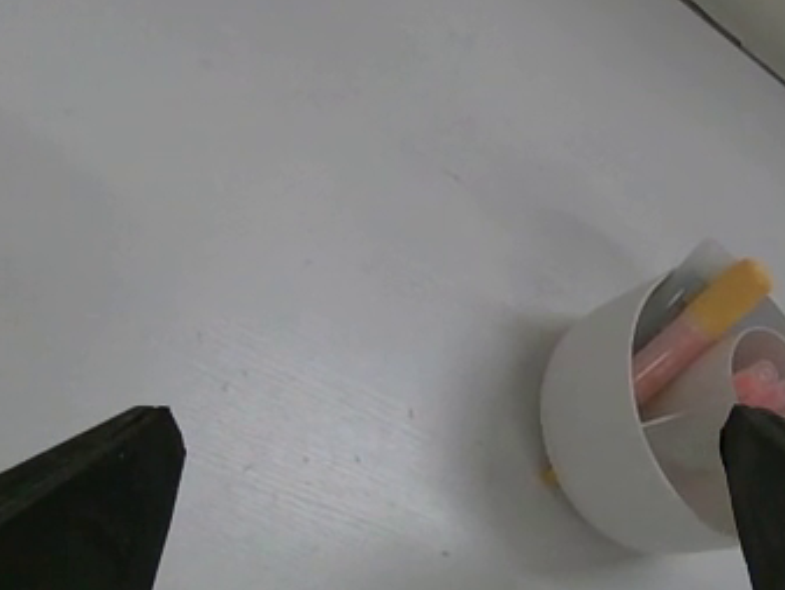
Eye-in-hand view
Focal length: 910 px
Measured against the claw, the highlighter near [741, 288] lies right.
Looking down the gripper's axis, the fingertips are behind the highlighter near [741, 288] by 8.4 in.
